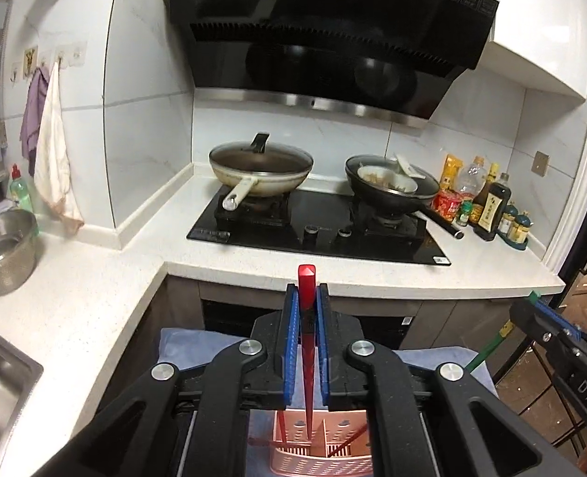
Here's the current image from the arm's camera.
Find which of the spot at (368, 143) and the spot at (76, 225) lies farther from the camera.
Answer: the spot at (368, 143)
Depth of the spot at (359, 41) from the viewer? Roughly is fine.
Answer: 67 cm
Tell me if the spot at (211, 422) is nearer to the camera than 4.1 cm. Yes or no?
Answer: no
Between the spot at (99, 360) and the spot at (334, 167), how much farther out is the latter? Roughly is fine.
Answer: 74 cm
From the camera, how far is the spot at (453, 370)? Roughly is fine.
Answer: 6 cm
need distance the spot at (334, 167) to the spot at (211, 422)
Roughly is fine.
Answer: 112 cm
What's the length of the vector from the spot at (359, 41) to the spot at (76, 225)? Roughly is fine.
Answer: 94 cm
